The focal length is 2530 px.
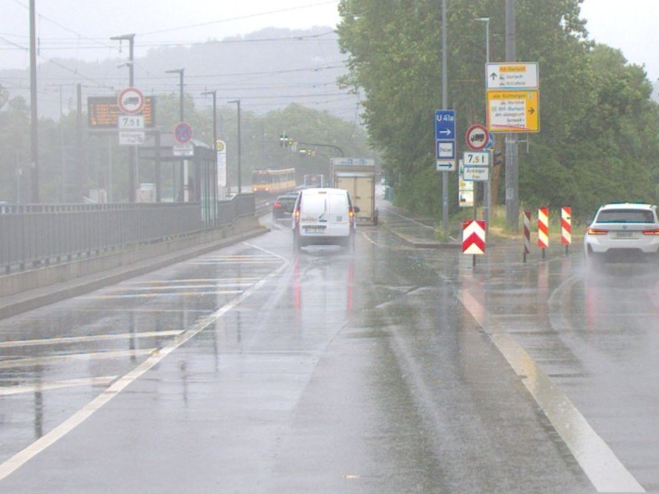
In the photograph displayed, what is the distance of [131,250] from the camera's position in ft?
157

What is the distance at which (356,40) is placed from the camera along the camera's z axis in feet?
186

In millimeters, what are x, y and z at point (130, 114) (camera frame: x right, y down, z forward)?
(-4394, -2904, 55983)

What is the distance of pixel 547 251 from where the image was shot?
60.7 meters

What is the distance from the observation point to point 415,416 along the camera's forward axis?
56725 mm

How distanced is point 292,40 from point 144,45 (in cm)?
340

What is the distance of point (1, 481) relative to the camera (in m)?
13.1

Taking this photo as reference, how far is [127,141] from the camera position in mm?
55963

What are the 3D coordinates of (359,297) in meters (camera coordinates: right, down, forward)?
(0.82, 1.40, 70.59)

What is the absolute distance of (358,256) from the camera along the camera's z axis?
7045 centimetres

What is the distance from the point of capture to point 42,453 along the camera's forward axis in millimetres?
14843

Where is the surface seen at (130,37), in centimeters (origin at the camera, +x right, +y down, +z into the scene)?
(-437, -459, 5583)

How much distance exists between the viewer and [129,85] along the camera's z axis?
56.0 metres
